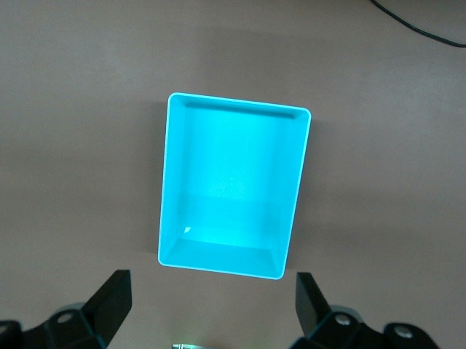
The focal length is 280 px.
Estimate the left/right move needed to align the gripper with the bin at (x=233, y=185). 1.2 centimeters to the right
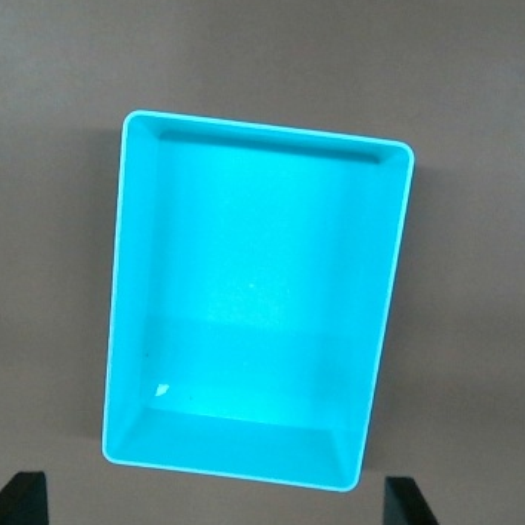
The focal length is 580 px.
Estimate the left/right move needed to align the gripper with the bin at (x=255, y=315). 1.2 centimeters to the right
